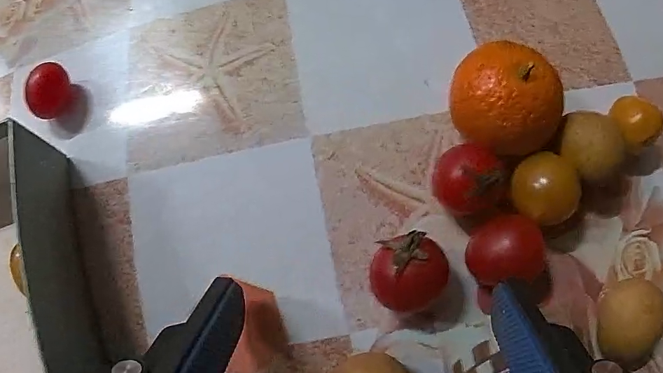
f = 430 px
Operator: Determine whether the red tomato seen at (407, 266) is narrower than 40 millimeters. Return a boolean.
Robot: True
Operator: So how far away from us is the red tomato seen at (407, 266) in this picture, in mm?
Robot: Looks like 110 millimeters.
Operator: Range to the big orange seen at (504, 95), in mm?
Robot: 117 millimeters from the camera.
